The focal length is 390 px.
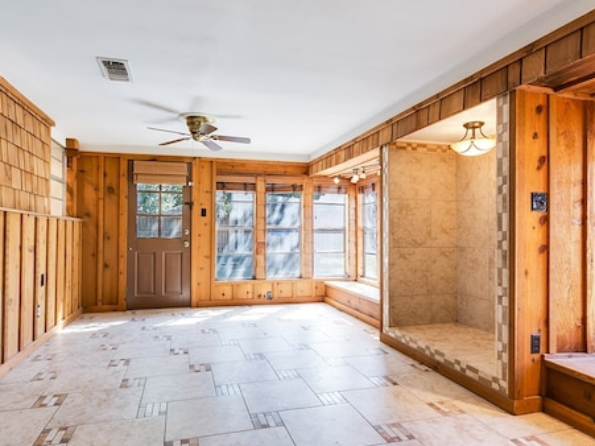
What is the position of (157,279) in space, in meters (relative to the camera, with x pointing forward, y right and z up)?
(6.21, -2.24, -0.89)

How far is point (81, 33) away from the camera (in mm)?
2604

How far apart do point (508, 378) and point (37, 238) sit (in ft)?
14.7

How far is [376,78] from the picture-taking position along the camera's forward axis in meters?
3.44

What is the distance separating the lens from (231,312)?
6.01 meters

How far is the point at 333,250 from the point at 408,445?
4.80 m

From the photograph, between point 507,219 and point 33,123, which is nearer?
point 507,219

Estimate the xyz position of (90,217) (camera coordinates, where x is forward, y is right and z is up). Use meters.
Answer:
(5.98, -3.20, 0.09)

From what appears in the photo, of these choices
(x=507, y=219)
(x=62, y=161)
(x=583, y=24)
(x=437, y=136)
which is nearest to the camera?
(x=583, y=24)

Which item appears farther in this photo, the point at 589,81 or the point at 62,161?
the point at 62,161

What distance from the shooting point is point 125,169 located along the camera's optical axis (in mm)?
6118

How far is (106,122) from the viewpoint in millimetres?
4736

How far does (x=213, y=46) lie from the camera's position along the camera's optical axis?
281 centimetres

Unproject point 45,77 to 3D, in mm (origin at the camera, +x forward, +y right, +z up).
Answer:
(3349, -2186, 1262)

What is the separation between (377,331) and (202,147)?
3.72 m

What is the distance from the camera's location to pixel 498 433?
8.16ft

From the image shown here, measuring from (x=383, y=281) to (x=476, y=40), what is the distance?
2.63m

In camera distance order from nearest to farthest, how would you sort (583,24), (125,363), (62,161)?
1. (583,24)
2. (125,363)
3. (62,161)

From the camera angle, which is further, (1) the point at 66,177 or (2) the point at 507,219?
(1) the point at 66,177

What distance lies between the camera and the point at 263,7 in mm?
2333

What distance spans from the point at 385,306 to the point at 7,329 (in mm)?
3695

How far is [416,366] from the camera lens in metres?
3.69

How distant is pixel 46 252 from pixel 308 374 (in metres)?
3.22
